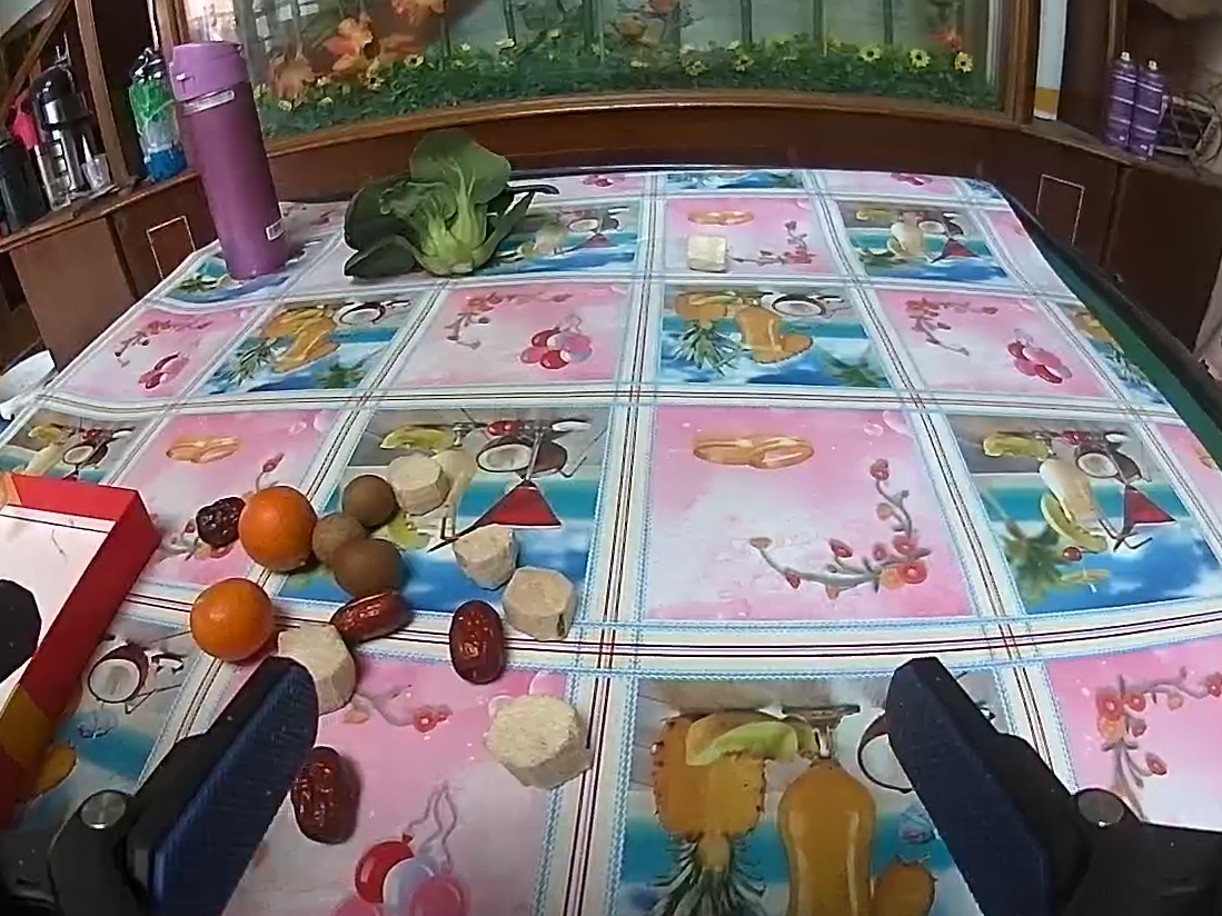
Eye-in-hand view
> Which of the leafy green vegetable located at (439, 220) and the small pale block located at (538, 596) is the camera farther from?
leafy green vegetable
